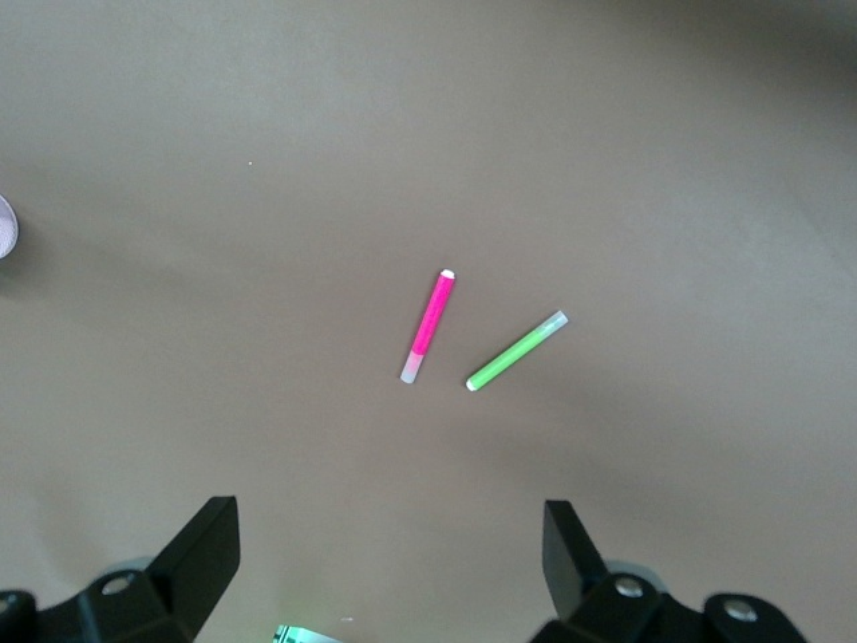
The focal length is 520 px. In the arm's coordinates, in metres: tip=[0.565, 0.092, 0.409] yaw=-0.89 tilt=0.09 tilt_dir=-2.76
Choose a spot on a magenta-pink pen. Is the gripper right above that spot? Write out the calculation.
Magenta-pink pen: at (445, 284)
Spot straight below the gripper: (428, 302)
Offset right in the picture ≈ 0.019 m
Offset up in the picture ≈ 0.019 m
Picture right, in the arm's axes = (cos(yaw), sin(yaw)) = (cos(-0.89), sin(-0.89)) = (0.629, -0.777)
Picture up, in the arm's axes = (-sin(yaw), cos(yaw)) = (0.777, 0.629)
Move = offset right · picture right + offset up · picture up = 0.019 · (0.629, -0.777) + 0.019 · (0.777, 0.629) = (0.027, -0.003) m
Target = tip + move = (0.565, 0.092) + (0.027, -0.003) = (0.592, 0.089) m
Length of the move = √(0.027² + (-0.003)²) = 0.027 m
Lined up (within 0.02 m)? 0.027 ≥ 0.02, so no
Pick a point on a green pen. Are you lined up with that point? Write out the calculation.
Green pen: at (557, 320)
Spot straight below the gripper: (428, 302)
Offset right in the picture ≈ 0.140 m
Offset up in the picture ≈ -0.022 m
Picture right, in the arm's axes = (cos(yaw), sin(yaw)) = (cos(-0.89), sin(-0.89)) = (0.629, -0.777)
Picture up, in the arm's axes = (-sin(yaw), cos(yaw)) = (0.777, 0.629)
Move = offset right · picture right + offset up · picture up = 0.140 · (0.629, -0.777) + (-0.022) · (0.777, 0.629) = (0.071, -0.123) m
Target = tip + move = (0.565, 0.092) + (0.071, -0.123) = (0.636, -0.031) m
Length of the move = √(0.071² + (-0.123)²) = 0.142 m
Lined up (within 0.02 m)? 0.142 ≥ 0.02, so no
